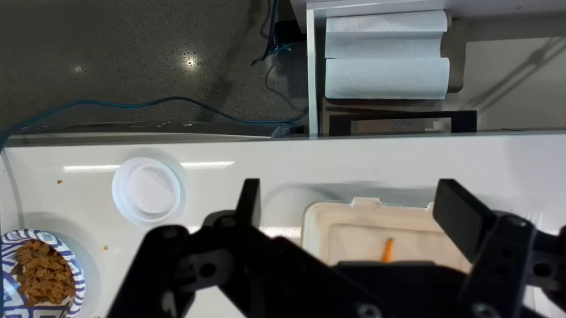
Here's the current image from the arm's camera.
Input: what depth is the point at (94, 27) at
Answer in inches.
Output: 54.9 in
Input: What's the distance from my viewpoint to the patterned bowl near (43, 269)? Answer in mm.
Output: 470 mm
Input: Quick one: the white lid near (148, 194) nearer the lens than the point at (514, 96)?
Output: Yes
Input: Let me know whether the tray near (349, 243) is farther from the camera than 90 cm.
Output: No
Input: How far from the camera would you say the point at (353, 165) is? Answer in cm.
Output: 40.3 cm
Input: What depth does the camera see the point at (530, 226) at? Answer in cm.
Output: 11.4 cm
